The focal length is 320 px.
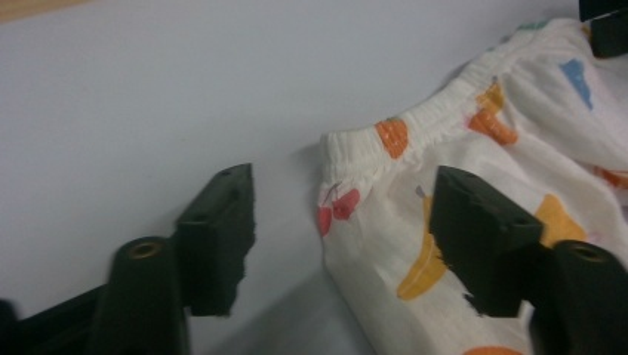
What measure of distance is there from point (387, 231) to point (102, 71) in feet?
0.48

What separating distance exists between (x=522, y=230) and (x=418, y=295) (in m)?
0.06

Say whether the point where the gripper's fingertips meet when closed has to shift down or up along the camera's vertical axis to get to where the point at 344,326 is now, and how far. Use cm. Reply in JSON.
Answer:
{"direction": "down", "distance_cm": 4.4}

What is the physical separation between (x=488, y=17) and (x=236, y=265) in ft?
0.77

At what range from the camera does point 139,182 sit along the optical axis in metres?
0.13

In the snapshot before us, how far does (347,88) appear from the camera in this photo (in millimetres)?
165

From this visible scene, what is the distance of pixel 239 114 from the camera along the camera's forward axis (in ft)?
0.49

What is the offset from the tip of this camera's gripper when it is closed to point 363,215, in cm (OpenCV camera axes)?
(1.0, 0.7, 1.1)

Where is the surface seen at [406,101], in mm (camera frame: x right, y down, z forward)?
(48, -40, 165)

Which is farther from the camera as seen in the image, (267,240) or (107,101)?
(107,101)

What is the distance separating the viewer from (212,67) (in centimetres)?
16.0

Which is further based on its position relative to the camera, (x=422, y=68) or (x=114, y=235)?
(x=422, y=68)

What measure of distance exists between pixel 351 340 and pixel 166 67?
0.15m

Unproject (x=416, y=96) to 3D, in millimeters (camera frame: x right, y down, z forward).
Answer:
(54, -42, 168)

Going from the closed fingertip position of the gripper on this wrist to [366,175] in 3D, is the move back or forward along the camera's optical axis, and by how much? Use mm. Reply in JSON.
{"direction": "forward", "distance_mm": 20}

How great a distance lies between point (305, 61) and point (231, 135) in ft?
0.20

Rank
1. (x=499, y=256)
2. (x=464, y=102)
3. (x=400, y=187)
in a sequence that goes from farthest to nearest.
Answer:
(x=464, y=102)
(x=400, y=187)
(x=499, y=256)

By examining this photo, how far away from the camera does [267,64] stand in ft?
0.55

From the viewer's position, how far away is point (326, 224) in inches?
4.90

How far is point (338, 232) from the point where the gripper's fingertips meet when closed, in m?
0.01

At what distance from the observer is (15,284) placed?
0.341ft

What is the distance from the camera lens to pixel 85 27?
0.16m

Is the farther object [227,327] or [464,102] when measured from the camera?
[464,102]

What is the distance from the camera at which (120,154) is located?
0.13m

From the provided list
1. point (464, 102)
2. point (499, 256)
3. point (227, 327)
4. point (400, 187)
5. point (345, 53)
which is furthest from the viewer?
point (345, 53)

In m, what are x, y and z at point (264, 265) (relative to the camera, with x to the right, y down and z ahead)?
(-0.018, 0.032, 0.117)

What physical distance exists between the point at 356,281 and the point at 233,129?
0.274 ft
